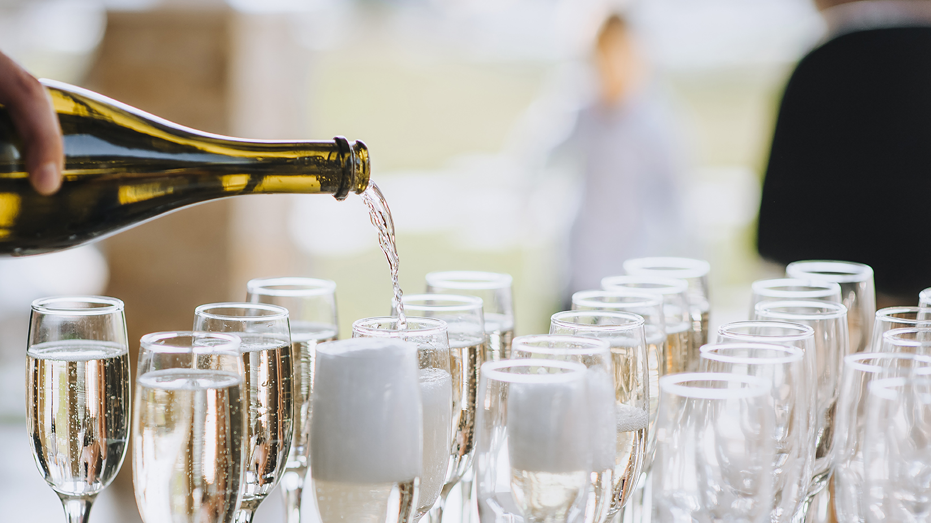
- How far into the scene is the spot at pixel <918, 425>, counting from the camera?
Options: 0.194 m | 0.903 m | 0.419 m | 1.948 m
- 0.903 m
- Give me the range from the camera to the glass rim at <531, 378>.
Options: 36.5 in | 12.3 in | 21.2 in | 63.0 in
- 36.5 in
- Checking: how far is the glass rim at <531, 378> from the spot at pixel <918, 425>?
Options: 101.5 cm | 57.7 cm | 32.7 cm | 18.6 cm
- 18.6 cm
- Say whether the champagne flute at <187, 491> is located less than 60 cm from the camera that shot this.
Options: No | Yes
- No
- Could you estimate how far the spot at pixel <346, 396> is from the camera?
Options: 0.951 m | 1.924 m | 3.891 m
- 0.951 m
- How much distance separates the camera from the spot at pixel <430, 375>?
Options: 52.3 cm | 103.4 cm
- 103.4 cm
